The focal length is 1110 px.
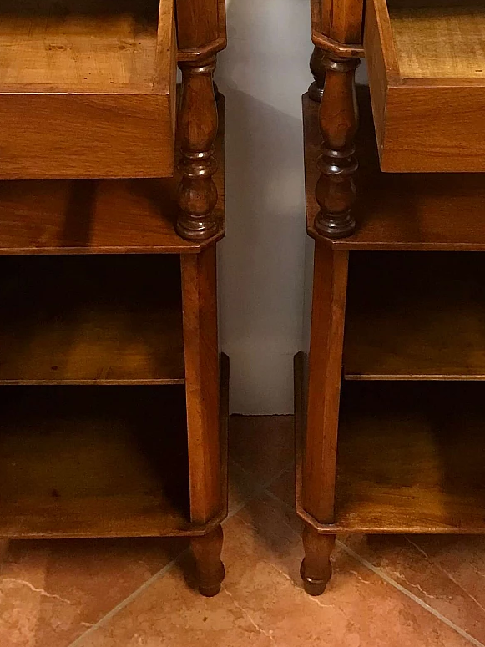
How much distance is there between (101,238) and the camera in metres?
1.24

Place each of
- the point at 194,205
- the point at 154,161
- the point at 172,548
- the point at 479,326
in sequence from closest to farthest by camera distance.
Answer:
the point at 154,161 < the point at 194,205 < the point at 479,326 < the point at 172,548

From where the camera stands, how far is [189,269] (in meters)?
1.25

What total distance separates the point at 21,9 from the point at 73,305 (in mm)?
406

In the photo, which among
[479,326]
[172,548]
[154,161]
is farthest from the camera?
[172,548]

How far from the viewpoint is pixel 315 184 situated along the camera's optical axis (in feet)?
4.07

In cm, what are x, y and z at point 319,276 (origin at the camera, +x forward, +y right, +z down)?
(128, 9, -5)

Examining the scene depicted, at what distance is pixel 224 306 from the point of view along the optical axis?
5.79 ft

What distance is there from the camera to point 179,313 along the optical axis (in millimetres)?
1465

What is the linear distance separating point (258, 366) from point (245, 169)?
0.38m

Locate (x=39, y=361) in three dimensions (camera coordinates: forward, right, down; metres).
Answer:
(1.41, -0.25, 0.04)

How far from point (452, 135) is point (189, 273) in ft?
1.23

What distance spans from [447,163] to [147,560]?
0.90 meters

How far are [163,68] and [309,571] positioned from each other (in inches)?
33.6

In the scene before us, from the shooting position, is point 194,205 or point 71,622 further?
point 71,622

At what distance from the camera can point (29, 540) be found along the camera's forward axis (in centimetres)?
169

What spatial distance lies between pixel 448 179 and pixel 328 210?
0.20 m

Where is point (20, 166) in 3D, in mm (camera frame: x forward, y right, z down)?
(1027, -205, -145)

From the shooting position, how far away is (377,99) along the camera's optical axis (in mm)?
1034

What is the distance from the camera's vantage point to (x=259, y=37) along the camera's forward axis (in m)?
1.46

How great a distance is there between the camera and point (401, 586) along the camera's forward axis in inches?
64.8

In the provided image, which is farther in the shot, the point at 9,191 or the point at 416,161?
the point at 9,191

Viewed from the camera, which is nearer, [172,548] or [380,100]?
[380,100]
